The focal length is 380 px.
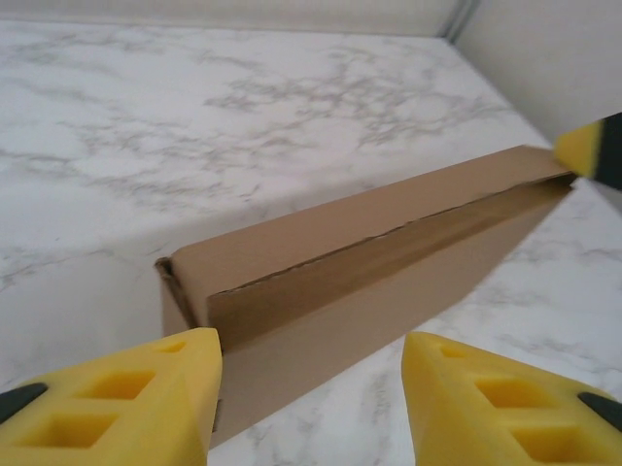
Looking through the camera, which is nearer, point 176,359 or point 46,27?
point 176,359

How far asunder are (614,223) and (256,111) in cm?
54.8

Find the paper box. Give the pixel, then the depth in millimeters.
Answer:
[389, 233], 169 millimeters

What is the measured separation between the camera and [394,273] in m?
0.183

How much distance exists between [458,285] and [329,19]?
0.565m

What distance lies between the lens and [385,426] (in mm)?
297

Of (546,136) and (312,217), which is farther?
(546,136)

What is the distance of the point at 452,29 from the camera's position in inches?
31.60

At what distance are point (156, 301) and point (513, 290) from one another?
14.56 inches

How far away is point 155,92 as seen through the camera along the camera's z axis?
1.461 feet

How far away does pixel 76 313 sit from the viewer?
0.924 feet

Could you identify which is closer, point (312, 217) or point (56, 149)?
point (312, 217)

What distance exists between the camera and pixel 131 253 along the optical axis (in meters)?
0.321

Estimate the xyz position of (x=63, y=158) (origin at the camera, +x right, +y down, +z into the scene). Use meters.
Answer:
(-0.233, -0.069, 0.357)

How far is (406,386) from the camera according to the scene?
9.3 cm

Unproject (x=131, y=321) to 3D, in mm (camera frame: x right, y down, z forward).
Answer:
(-136, 69, 290)

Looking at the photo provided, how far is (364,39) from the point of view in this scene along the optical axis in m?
0.682

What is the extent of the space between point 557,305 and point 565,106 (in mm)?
417
